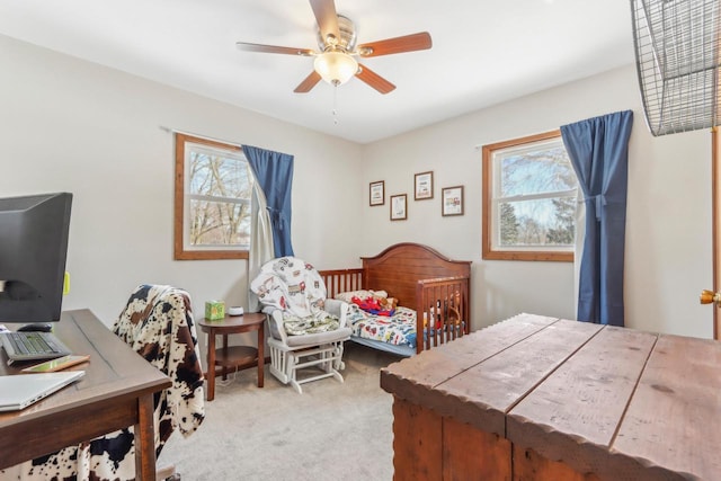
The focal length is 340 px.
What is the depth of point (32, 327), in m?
1.488
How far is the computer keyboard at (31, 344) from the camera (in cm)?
118.7
